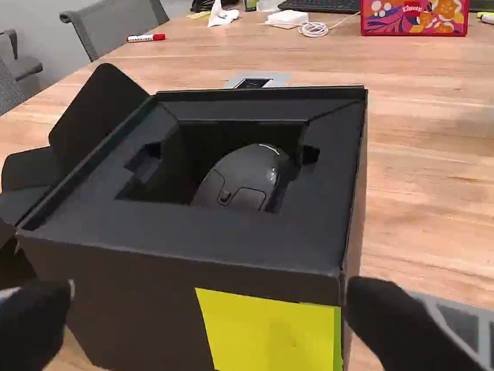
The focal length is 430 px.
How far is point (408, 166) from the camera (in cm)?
51.2
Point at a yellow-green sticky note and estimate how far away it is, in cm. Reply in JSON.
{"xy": [266, 341], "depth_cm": 24.0}
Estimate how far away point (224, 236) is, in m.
0.248
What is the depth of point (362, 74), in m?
0.774
